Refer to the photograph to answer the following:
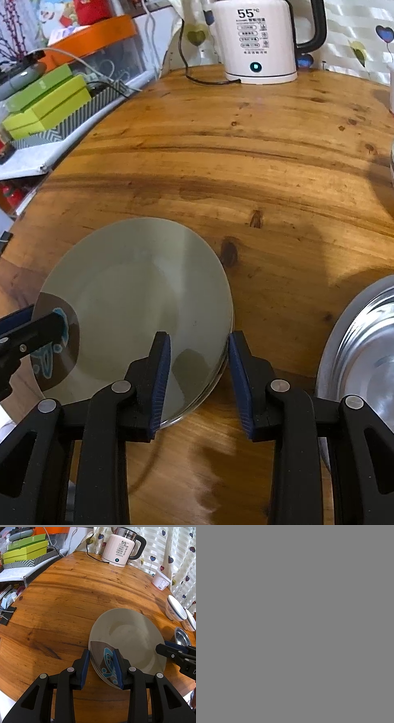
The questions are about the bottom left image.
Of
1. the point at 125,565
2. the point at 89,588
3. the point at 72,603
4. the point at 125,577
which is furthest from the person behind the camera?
the point at 125,565

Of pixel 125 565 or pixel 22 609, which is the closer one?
pixel 22 609

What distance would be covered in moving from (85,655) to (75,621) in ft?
0.29

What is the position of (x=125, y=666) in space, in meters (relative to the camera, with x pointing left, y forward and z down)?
(-0.027, 0.081, 0.041)

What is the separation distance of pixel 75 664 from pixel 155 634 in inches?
6.65

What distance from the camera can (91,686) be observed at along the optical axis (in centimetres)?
11.6

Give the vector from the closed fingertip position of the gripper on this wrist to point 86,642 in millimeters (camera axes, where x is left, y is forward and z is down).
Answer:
(23, 25, -8)

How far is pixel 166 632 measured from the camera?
231 millimetres

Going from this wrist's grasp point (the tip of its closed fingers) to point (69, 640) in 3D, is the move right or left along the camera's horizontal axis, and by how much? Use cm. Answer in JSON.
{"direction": "left", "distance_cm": 5.1}

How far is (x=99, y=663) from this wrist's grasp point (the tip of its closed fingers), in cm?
2.1

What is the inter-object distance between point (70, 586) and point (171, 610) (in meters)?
0.32

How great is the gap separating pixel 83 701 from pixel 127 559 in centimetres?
59.4

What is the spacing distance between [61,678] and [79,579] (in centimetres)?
26.6

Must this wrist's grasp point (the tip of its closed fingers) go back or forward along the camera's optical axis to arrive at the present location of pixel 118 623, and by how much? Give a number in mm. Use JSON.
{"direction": "forward", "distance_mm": 34}

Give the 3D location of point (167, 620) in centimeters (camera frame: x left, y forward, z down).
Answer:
(-25.1, 26.7, -1.8)

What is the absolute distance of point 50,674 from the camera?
11.2 centimetres

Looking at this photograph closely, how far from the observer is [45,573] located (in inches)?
9.59

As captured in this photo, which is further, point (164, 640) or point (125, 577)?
point (125, 577)

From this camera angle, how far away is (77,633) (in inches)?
6.30

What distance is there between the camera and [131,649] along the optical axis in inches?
5.79

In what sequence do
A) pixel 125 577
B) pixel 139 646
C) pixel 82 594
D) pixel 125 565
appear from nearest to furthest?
pixel 139 646, pixel 82 594, pixel 125 577, pixel 125 565

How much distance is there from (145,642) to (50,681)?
0.17 metres

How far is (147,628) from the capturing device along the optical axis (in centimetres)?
17.5

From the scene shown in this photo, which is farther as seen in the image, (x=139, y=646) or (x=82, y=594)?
(x=82, y=594)

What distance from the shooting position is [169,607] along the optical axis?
0.806 feet

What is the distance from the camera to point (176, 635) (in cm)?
21.0

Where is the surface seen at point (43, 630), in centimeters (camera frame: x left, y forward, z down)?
(9.8, 14.6, 0.9)
